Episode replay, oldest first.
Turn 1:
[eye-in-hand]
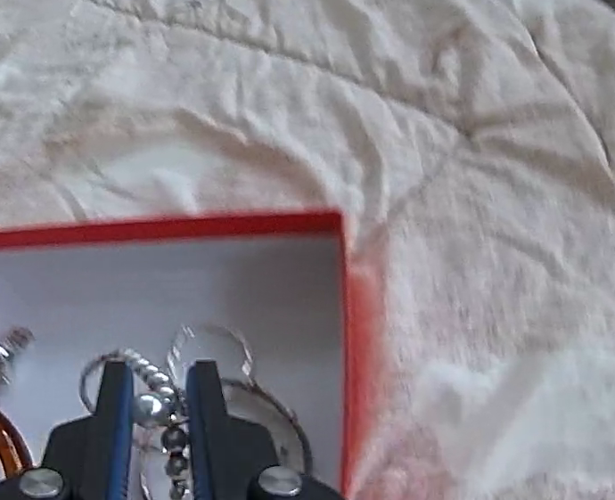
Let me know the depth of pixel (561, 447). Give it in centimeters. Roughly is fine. around 19 cm
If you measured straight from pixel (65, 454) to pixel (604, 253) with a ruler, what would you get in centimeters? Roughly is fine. around 25 cm
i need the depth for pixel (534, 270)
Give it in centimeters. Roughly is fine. around 24 cm
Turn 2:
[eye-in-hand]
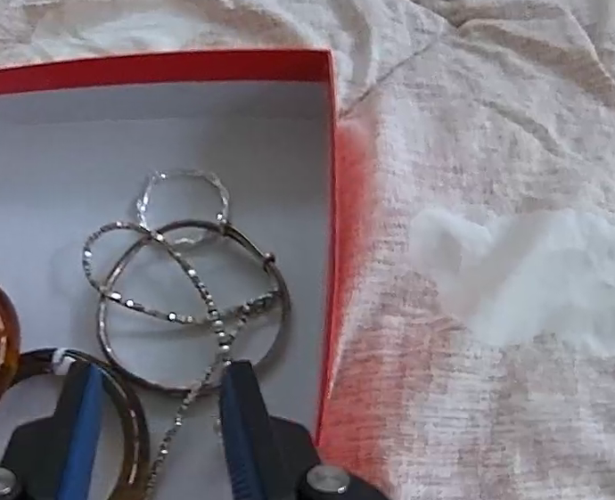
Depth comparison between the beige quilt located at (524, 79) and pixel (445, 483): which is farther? the beige quilt located at (524, 79)
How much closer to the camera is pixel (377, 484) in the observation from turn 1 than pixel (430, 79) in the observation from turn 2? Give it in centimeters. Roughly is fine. 7 cm
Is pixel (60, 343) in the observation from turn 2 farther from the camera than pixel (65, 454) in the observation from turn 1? yes
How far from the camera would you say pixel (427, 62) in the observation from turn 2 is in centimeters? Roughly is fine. around 27 cm
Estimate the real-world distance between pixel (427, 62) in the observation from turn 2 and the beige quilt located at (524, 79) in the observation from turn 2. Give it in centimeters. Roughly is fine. around 5 cm
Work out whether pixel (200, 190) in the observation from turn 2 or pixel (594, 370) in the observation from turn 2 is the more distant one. pixel (200, 190) in the observation from turn 2
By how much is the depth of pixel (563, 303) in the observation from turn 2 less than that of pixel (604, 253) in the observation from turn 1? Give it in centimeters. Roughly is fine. 6 cm
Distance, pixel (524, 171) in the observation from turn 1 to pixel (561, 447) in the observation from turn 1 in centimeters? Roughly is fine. around 15 cm
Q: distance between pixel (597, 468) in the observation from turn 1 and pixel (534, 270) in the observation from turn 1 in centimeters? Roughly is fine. around 10 cm
